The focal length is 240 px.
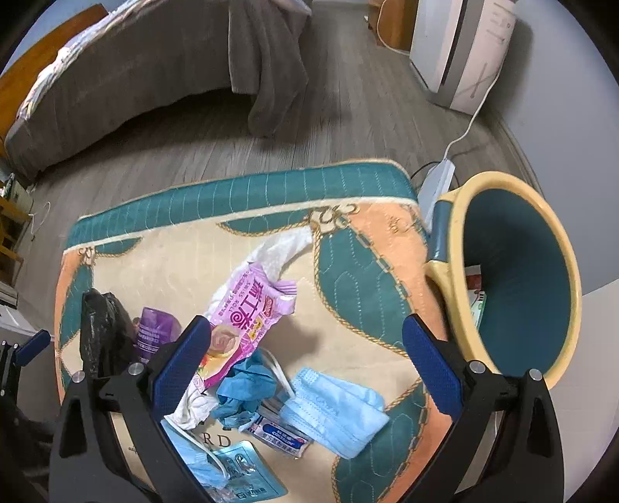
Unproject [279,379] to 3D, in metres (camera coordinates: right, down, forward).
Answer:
(-0.021, 0.098, 0.166)

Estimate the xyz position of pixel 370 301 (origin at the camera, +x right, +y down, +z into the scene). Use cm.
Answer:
(5.4, 4.1, 19.2)

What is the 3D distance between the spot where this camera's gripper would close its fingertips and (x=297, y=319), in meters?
0.069

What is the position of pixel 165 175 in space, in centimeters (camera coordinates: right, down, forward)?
(-41.1, -22.6, 57.8)

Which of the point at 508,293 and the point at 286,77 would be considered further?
the point at 286,77

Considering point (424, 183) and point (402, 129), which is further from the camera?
point (402, 129)

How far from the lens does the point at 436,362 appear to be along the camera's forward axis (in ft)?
0.236

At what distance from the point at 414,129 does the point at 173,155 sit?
2.439ft

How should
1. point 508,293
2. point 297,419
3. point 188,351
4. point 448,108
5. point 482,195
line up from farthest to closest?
point 448,108, point 508,293, point 482,195, point 297,419, point 188,351

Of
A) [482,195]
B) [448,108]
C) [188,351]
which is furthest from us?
[448,108]

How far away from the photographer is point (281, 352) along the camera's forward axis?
0.612 ft

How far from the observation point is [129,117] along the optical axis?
54.6 centimetres

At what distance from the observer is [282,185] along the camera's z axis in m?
0.231

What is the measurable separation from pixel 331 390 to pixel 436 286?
0.415ft

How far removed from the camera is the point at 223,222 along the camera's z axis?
228 mm

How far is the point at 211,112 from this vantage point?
2.220ft

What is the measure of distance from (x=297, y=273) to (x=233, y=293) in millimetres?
63

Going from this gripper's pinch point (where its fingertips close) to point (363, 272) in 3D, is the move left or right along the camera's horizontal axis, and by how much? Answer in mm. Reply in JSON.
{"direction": "right", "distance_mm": 49}

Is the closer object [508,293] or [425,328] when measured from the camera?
[425,328]

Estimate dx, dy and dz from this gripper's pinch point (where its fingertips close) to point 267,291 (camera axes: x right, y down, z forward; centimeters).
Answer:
(-2.7, -1.0, 2.9)

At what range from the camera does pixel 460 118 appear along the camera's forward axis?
0.637m

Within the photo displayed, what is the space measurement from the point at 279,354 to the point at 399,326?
10.3cm

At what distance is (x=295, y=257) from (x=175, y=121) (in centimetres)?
82.4

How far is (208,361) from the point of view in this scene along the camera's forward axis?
0.534 ft

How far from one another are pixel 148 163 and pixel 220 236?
2.078ft

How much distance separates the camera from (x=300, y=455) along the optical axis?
14.4cm

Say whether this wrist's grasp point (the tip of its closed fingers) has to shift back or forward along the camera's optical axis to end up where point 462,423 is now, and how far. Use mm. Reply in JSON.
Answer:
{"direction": "back", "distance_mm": 89}
